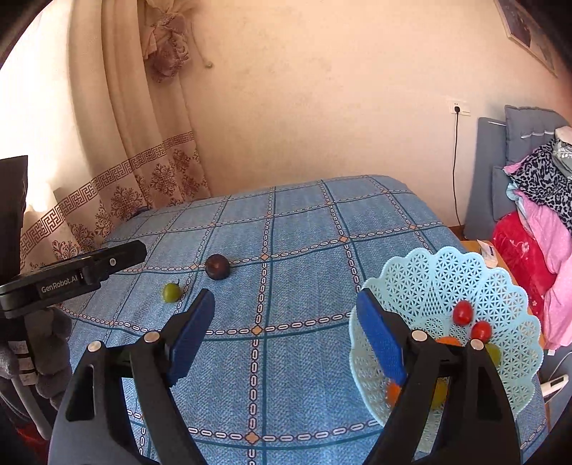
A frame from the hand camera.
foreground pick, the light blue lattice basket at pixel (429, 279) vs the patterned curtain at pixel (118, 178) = light blue lattice basket
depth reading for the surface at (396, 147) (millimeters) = 1027
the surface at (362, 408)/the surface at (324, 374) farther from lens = surface at (324, 374)
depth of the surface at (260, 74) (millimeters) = 876
